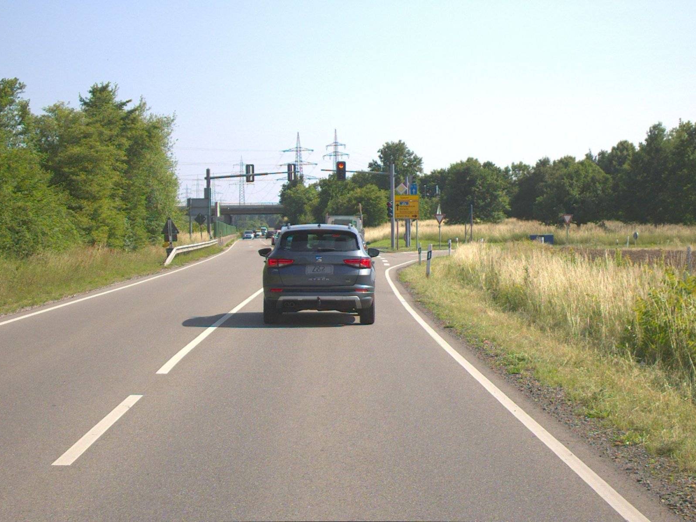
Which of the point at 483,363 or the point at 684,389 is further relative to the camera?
the point at 483,363

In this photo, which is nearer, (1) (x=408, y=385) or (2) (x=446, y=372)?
(1) (x=408, y=385)

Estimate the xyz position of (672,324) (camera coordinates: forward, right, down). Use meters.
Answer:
(17.87, 3.89, 0.76)

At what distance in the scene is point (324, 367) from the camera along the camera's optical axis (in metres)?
16.3

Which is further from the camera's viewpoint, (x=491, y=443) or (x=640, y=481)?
(x=491, y=443)

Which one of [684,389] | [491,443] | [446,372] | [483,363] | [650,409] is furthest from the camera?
[483,363]

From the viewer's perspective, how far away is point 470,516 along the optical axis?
26.1ft

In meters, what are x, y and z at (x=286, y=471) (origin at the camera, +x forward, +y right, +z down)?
(9.36, -0.39, 1.31)

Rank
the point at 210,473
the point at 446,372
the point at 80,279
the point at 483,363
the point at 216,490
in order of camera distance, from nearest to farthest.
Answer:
the point at 216,490 < the point at 210,473 < the point at 446,372 < the point at 483,363 < the point at 80,279

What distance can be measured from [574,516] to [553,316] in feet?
60.7

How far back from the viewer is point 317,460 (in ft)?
32.1

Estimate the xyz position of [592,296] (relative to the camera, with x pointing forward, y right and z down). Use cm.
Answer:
(2368, 388, 56)

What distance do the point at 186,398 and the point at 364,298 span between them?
9.69 m

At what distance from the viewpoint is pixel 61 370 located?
15728 millimetres

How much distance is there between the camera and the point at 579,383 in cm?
1466

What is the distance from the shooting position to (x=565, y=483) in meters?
9.00

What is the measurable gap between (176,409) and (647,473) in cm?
447

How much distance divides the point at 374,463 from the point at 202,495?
1532mm

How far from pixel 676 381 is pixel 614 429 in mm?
4170

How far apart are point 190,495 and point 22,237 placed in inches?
1357

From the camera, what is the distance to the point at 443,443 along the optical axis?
1068cm

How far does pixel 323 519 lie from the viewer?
7838mm

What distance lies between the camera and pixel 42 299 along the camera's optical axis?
29.9m
